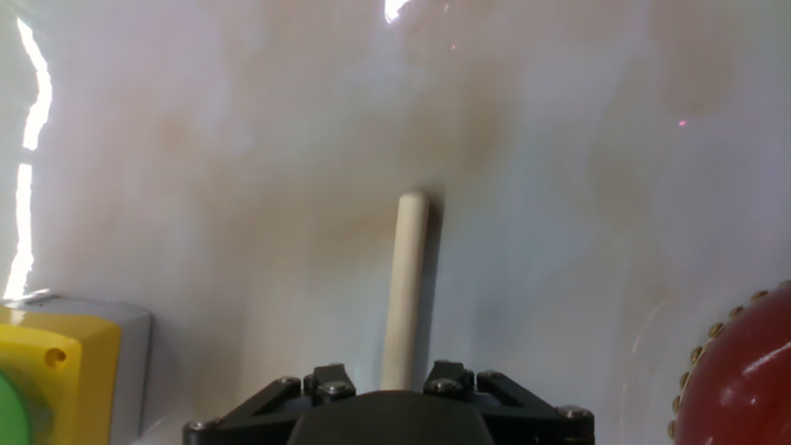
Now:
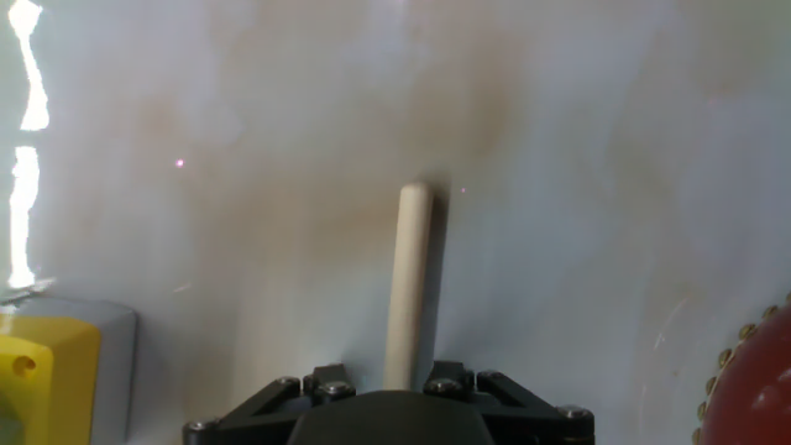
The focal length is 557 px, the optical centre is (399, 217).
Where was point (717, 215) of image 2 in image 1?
[688, 224]
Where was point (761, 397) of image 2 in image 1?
[729, 391]
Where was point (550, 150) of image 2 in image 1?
[536, 164]
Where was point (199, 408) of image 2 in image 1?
[208, 405]
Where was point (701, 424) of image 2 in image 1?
[676, 417]
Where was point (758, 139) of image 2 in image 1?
[724, 154]
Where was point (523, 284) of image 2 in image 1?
[511, 287]
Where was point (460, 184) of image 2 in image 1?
[453, 195]
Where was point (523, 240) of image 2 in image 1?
[511, 246]
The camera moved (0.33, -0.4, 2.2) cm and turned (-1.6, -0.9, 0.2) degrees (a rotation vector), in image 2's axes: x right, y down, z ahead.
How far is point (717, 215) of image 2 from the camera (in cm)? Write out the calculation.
Same point in image 1: (688, 224)
Lens distortion: small
Without the rotation = (688, 224) rotated by (1.6, 0.9, -0.2) degrees = (699, 207)
Shift in x = 699 - 717 = -18 px
Pixels from centre = 699 - 399 = 300 px
Depth = (focal length × move right - pixels from centre × move ahead) / shift = (557 × 0.33 - 300 × 2.2) / (-18) = (183.81 - 660) / (-18) = -476.19 / (-18) = 26.5 cm
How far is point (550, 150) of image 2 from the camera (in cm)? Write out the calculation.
Same point in image 1: (536, 164)
Lens distortion: small
Without the rotation = (536, 164) rotated by (1.6, 0.9, -0.2) degrees = (546, 148)
Shift in x = 546 - 550 = -4 px, too small to triangulate
Depth by eye ≈ 26.0 cm
